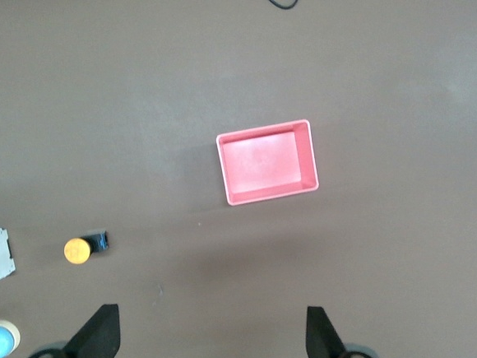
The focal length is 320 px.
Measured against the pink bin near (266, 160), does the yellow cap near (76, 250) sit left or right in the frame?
left
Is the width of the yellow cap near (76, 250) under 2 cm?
no
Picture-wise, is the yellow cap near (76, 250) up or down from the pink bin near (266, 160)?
down
